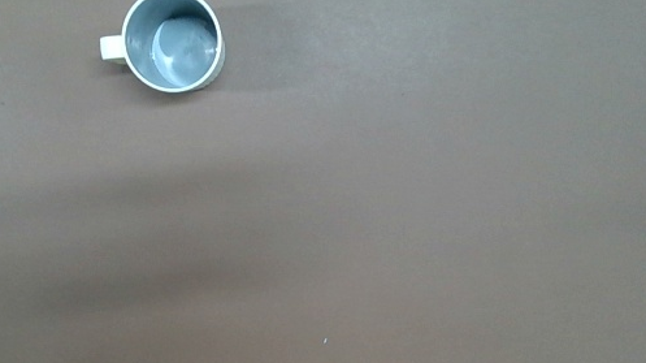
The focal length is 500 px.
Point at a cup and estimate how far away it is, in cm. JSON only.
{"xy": [172, 46], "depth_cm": 50.6}
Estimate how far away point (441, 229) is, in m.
0.548
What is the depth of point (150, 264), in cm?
57.5
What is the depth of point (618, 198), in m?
0.529
